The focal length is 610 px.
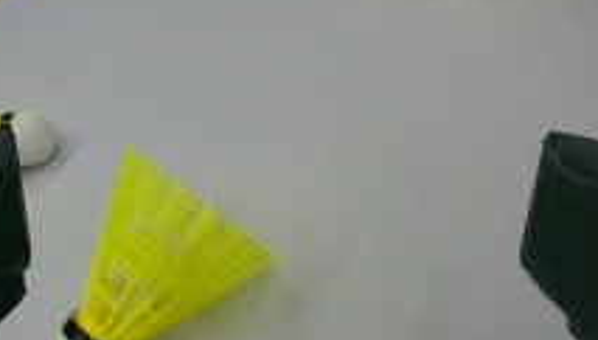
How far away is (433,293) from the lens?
0.661 ft

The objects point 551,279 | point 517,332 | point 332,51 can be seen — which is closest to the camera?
point 551,279

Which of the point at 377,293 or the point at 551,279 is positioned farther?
the point at 377,293

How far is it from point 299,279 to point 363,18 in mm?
152

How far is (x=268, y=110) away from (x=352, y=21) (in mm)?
69

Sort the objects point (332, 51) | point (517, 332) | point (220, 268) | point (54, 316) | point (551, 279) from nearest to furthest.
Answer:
point (551, 279)
point (517, 332)
point (220, 268)
point (54, 316)
point (332, 51)

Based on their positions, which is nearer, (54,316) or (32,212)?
(54,316)

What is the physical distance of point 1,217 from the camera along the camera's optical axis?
86 millimetres

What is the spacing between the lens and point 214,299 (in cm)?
21.6

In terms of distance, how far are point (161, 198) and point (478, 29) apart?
168mm

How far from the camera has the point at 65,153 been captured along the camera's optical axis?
0.30 metres

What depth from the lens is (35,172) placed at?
0.962 feet

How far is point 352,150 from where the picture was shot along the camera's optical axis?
25.3cm

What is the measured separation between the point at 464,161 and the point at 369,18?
0.11 metres

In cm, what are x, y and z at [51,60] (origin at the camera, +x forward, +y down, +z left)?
(36.3, -6.7, 15.2)

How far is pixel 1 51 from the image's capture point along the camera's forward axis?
38.7 centimetres

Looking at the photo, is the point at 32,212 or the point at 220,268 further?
the point at 32,212

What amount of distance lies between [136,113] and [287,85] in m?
0.08

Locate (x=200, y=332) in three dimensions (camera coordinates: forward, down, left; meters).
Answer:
(0.211, 0.057, 0.035)

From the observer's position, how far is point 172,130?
11.36 inches

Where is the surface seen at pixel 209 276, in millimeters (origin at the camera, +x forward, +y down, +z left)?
(208, 37, 31)

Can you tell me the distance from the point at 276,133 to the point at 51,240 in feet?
0.36

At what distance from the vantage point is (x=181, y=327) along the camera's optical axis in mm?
214
